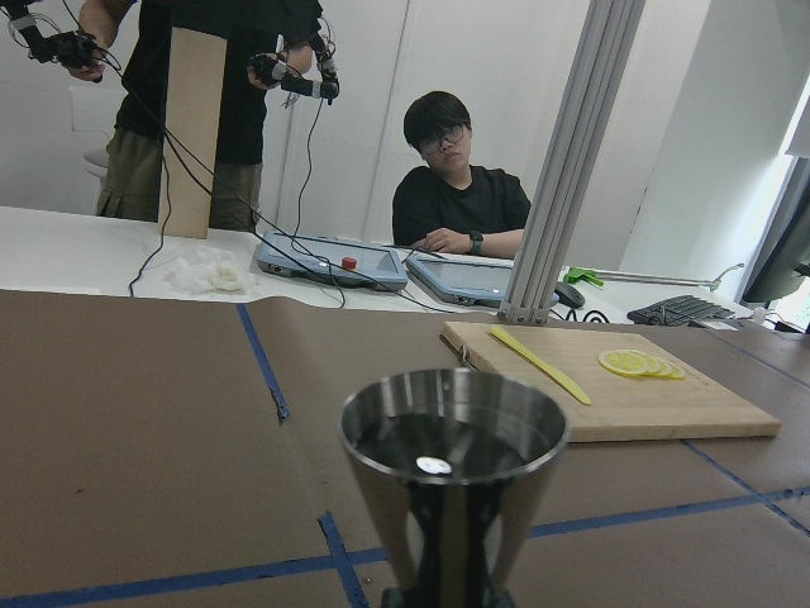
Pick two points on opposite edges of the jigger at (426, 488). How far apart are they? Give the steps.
Actual span ~ 4.7 cm
Endpoints: (360, 488), (543, 488)
Span in pixels = 543 - 360 = 183 px
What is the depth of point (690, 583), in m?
0.403
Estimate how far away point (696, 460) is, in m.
0.572
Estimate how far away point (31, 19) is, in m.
1.144
